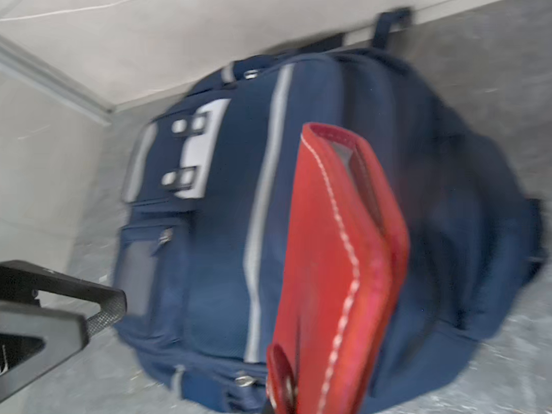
Q1. How far from the camera would you say pixel (65, 403) is? Answer in cm.
A1. 58.2 cm

Q2. Tell me the distance between pixel (256, 127) and pixel (65, 403). Answer in cm.
A2. 55.0 cm

Q3. Compare the depth of pixel (256, 127) and pixel (486, 231). Which is farther?
A3. pixel (256, 127)

Q4. How far away does pixel (112, 76) sit from the point where this was shot? Answer in cm.
A4. 71.6 cm

